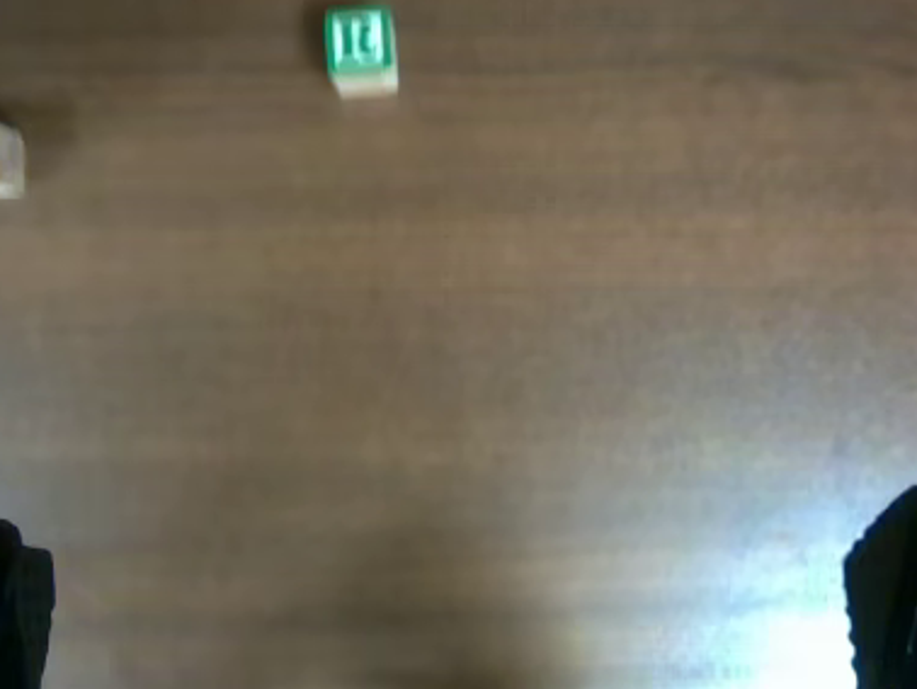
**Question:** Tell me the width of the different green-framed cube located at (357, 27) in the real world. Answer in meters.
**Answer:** Somewhere near 0.033 meters.

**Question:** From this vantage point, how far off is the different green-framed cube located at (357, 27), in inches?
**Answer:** Roughly 14.3 inches from the viewpoint.

